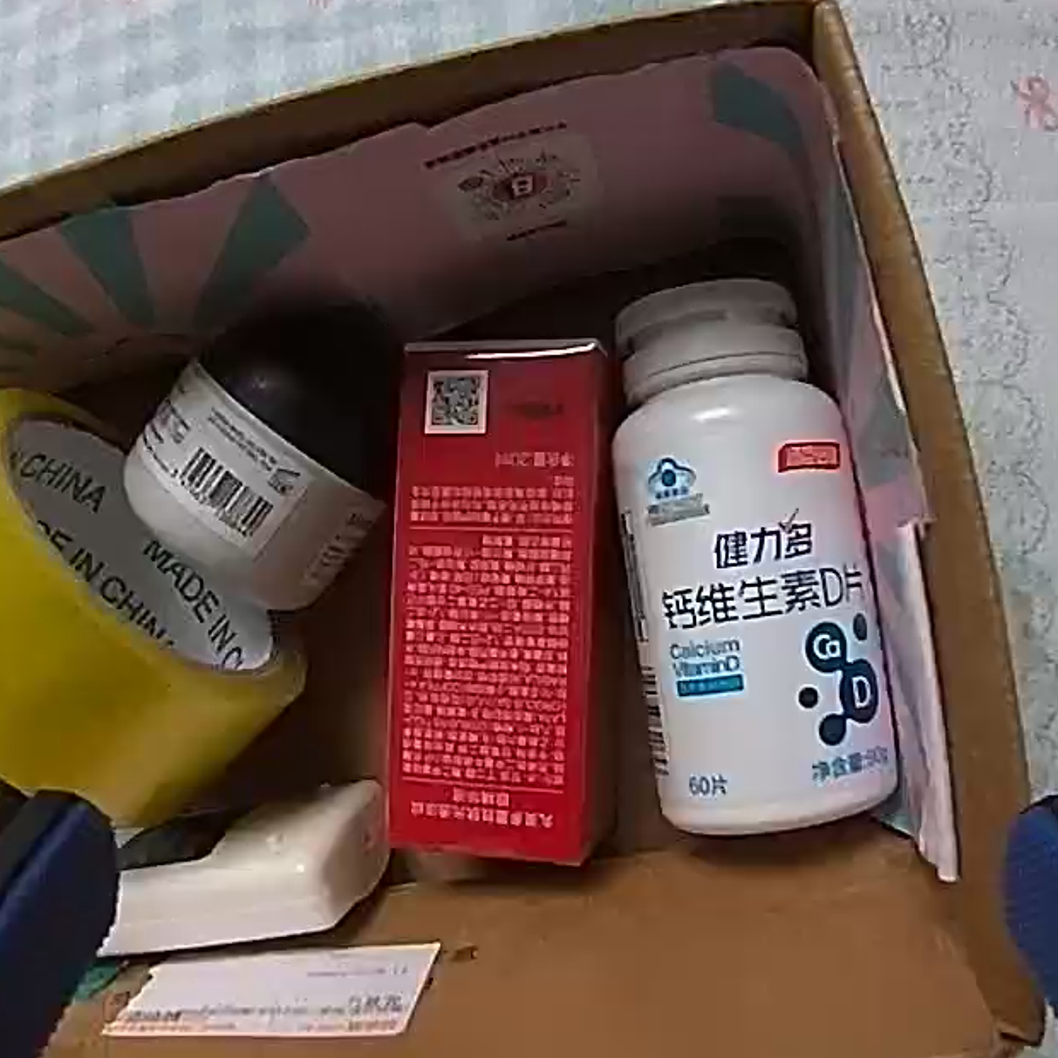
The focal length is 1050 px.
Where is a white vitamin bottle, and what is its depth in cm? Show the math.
Position in the image: (749, 569)
Edge pixels: (709, 281), (787, 832)
Apparent size = √((787 - 709)² + (832 - 281)²) = 556 px
True size ≈ 10.1 cm
Distance from the camera = focal length · true size / apparent size = 1050 · 10.1 / 556 = 19.1 cm
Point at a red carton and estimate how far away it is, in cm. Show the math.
Position in the image: (500, 603)
Edge pixels: (498, 862), (512, 342)
Apparent size = √((512 - 498)² + (862 - 342)²) = 520 px
True size ≈ 9.9 cm
Distance from the camera = focal length · true size / apparent size = 1050 · 9.9 / 520 = 20.0 cm
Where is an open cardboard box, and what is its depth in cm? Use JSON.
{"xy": [657, 997], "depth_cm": 14.9}
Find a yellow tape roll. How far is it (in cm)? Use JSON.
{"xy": [43, 639], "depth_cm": 17.0}
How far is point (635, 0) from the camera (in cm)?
23.8
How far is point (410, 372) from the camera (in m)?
0.202
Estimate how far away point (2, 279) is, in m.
0.177
